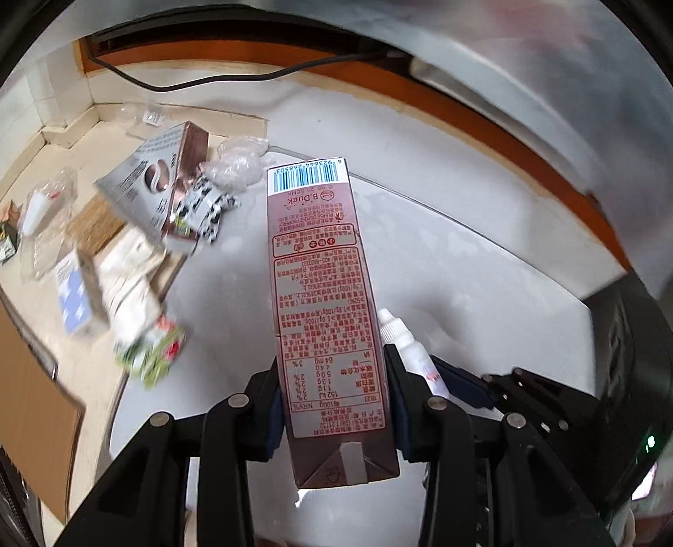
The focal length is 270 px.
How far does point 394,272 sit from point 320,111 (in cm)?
19.6

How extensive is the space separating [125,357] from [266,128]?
299mm

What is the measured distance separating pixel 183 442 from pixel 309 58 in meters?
0.30

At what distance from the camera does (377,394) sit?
8.4cm

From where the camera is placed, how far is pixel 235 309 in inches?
8.74

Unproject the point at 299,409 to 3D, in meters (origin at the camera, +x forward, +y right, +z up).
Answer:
(0.082, -0.012, -0.046)

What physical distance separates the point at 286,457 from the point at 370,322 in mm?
161

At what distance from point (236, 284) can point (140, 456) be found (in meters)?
0.19

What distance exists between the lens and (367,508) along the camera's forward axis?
16.4 centimetres

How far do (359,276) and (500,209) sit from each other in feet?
0.95

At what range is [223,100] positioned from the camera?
0.27m

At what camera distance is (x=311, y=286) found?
9.6cm

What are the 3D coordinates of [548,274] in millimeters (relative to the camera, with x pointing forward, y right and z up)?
(337, 344, 3)

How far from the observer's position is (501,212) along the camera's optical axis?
0.29 meters

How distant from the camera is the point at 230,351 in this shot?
0.20 m

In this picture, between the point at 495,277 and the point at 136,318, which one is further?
the point at 495,277

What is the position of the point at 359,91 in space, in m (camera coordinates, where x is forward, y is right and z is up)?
(0.230, 0.024, 0.186)

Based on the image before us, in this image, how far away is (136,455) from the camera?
4.5cm

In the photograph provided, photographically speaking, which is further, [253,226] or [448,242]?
[448,242]

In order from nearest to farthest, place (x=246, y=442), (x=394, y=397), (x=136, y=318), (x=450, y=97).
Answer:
(x=246, y=442)
(x=394, y=397)
(x=136, y=318)
(x=450, y=97)

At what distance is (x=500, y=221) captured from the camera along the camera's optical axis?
302 mm

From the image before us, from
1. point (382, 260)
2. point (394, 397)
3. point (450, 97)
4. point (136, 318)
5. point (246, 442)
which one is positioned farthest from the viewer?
point (382, 260)

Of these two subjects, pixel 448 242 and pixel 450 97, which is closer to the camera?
pixel 450 97
